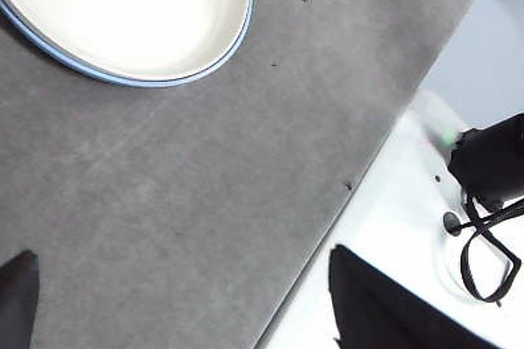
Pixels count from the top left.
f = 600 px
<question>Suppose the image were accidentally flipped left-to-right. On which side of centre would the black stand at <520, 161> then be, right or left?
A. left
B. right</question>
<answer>A</answer>
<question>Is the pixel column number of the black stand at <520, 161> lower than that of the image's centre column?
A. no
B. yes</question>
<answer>A</answer>
